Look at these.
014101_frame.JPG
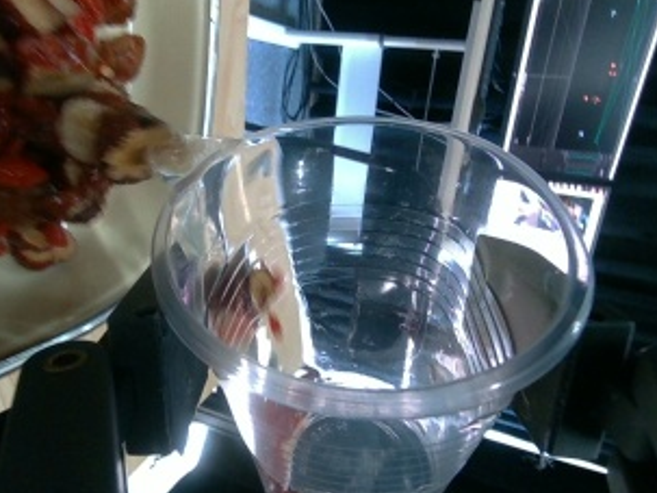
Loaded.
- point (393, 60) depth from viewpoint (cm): 191
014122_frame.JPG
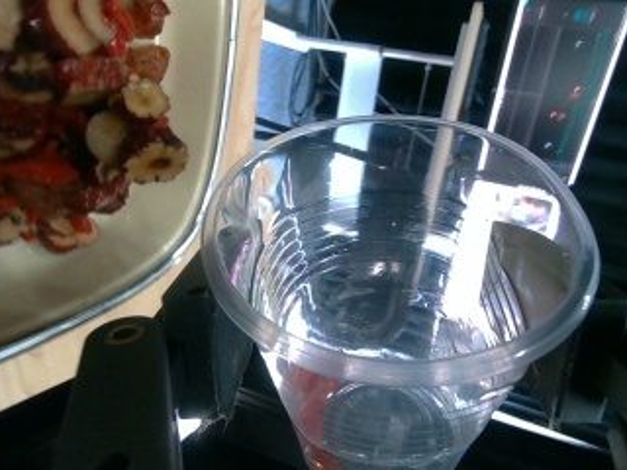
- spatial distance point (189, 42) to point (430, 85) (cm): 191
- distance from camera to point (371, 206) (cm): 14
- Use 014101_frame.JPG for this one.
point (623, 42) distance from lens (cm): 156
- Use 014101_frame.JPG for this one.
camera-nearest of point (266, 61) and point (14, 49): point (14, 49)
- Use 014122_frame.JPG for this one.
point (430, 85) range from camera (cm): 187
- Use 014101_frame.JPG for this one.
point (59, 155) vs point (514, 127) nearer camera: point (59, 155)
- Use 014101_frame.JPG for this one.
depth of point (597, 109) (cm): 165
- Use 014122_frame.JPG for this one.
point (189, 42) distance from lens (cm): 15
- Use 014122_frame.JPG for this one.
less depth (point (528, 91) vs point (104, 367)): point (104, 367)
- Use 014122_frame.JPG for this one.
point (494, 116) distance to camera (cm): 169
